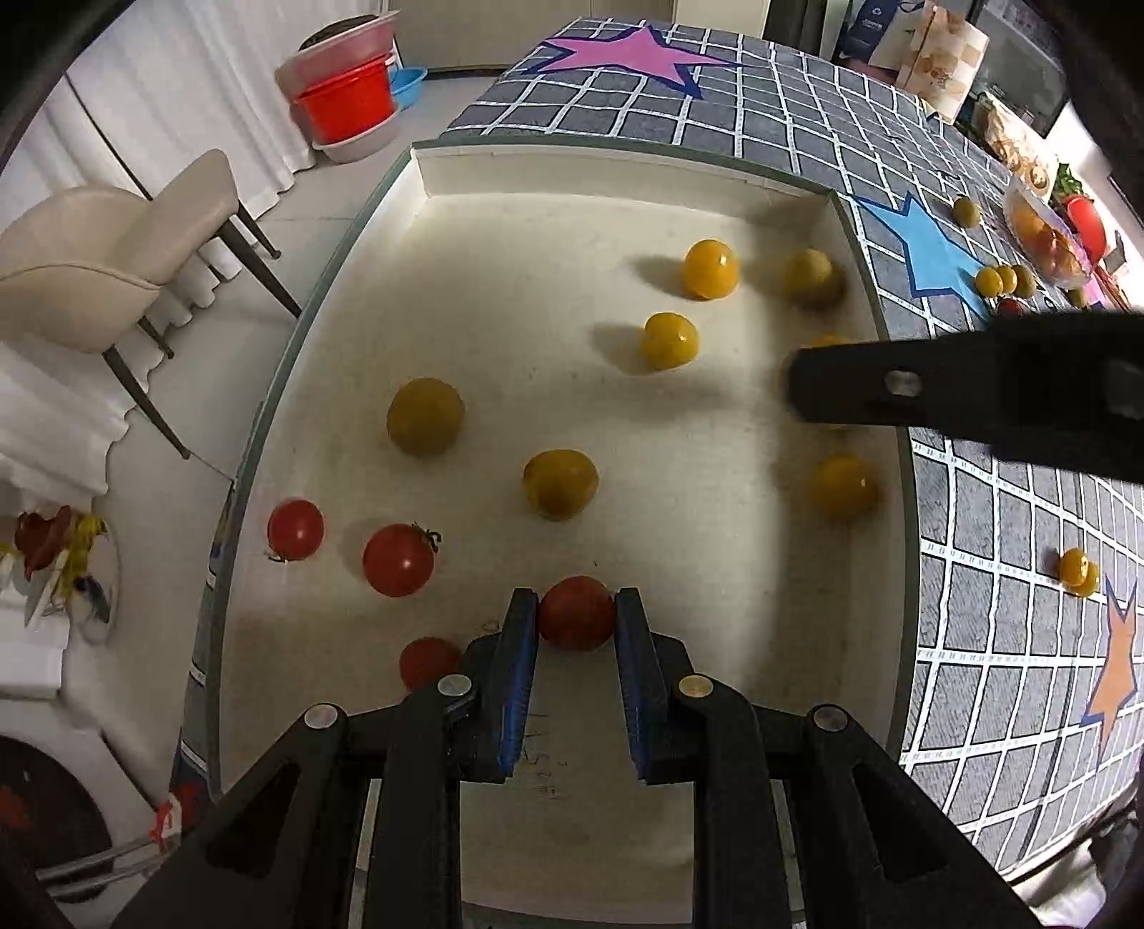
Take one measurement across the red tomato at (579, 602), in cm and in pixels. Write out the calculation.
Real span ≈ 2.1 cm
Opposite edges: (572, 651), (583, 575)
Span in the image = sqrt((583 - 572)^2 + (651 - 575)^2) = 77 px
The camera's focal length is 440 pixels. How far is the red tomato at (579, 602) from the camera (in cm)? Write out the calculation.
Depth = focal length * real span / span in the image = 440 * 2.1 / 77 = 12.0 cm
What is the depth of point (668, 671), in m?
0.08
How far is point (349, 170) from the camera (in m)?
1.03
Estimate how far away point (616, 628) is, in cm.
11.0
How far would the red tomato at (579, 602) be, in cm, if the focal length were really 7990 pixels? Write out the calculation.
Depth = focal length * real span / span in the image = 7990 * 2.1 / 77 = 217.9 cm
